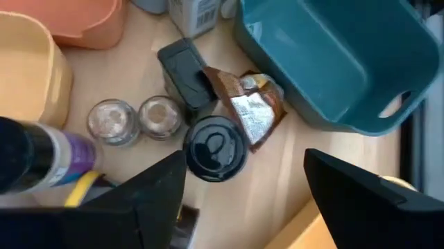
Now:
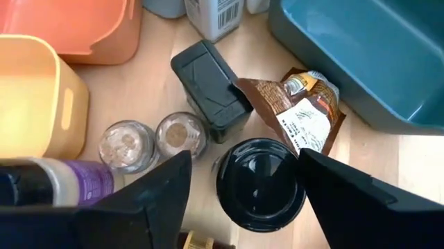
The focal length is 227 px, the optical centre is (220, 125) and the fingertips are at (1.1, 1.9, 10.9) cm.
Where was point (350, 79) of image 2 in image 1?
[293, 85]
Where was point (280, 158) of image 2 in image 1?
[230, 130]
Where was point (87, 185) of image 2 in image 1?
[77, 151]
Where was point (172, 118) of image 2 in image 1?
[154, 100]
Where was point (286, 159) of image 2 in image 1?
[233, 131]
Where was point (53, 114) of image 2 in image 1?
[46, 89]
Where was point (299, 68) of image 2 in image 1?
[254, 70]
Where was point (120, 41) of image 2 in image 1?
[109, 29]
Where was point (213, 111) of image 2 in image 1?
[189, 95]
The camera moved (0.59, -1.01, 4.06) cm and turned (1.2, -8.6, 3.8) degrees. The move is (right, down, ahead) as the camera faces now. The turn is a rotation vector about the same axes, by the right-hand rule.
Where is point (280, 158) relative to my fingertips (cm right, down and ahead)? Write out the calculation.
In image 1: (230, 130)
Lens distortion: small
Corrected for the turn = (230, 130) rotated by (-1.2, 8.6, -3.8) degrees = (265, 133)
Parallax in y = 133 − 158 = -25 px
Pixels from centre = 133 − 125 = 8 px
Depth = (focal length × move down − pixels from centre × move ahead) / parallax = (227 × (-1.01) − 8 × 4.06) / (-25) = (-229.27 − 32.48) / (-25) = -261.75 / (-25) = 10.5 cm
Right of the camera = (x − centre x) × depth / focal length = (280 − 220) × 10.5 / 227 = 2.8 cm
Down from the camera = (y − centre y) × depth / focal length = (158 − 125) × 10.5 / 227 = 1.5 cm
Offset = (right, down, depth) − fingertips = (2.8, 1.5, 10.5) − (1.1, 1.9, 10.9) = (1.7, -0.4, -0.4) cm
Is that point where the fingertips would close? yes
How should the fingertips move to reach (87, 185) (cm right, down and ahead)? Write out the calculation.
In image 1: (77, 151)
Lens distortion: small
Corrected for the turn = (77, 151) rotated by (-1.2, 8.6, -3.8) degrees = (122, 161)
Parallax in x = 122 − 87 = 35 px
Pixels from centre = 122 − 220 = -98 px
Depth = (focal length × move right − pixels from centre × move ahead) / parallax = (227 × 0.59 − (-98) × 4.06) / 35 = (133.93 − (-397.88)) / 35 = 531.81 / 35 = 15.2 cm
Right of the camera = (x − centre x) × depth / focal length = (87 − 220) × 15.2 / 227 = -8.9 cm
Down from the camera = (y − centre y) × depth / focal length = (185 − 125) × 15.2 / 227 = 4.0 cm
Offset = (right, down, depth) − fingertips = (-8.9, 4.0, 15.2) − (1.1, 1.9, 10.9) = (-10.0, 2.1, 4.3) cm
Is that point where the fingertips would close? no
